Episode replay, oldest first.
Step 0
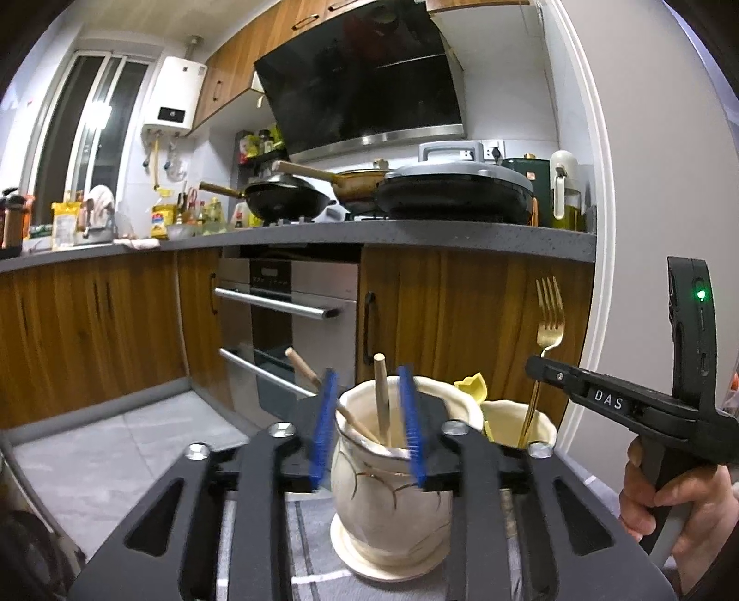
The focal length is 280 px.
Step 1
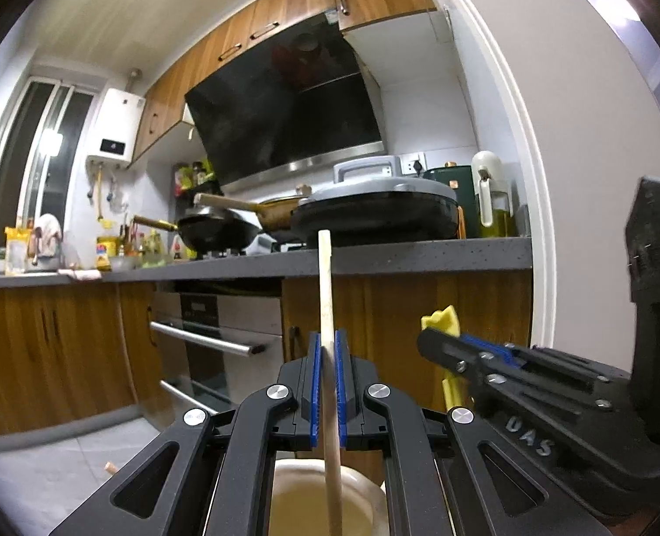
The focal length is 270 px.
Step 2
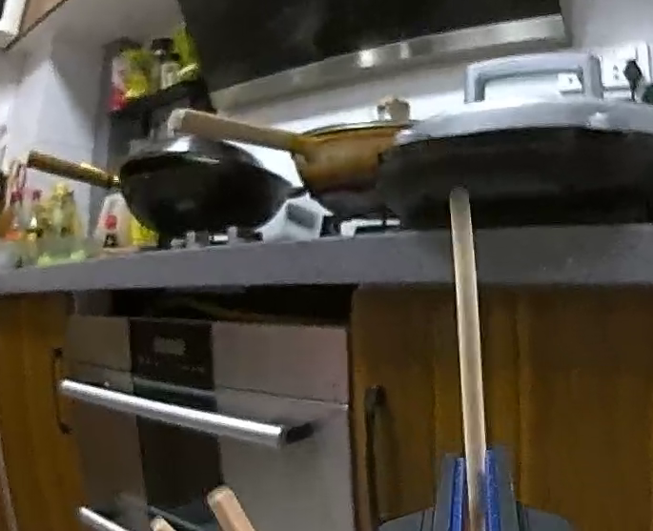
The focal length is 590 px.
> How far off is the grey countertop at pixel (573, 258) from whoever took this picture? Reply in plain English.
The grey countertop at pixel (573, 258) sits about 411 millimeters away.
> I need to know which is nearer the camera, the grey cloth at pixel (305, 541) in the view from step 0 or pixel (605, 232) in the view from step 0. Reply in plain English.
Pretty sure it's the grey cloth at pixel (305, 541) in the view from step 0.
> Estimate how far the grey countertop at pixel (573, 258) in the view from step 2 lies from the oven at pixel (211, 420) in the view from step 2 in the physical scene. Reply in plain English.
My estimate is 420 millimeters.
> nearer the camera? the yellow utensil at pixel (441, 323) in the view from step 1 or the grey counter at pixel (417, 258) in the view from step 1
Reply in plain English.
It looks like the yellow utensil is nearer.
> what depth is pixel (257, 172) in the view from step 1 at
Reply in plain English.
It's about 1183 millimeters away.
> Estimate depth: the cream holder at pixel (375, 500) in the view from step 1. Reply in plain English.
Roughly 90 millimeters.
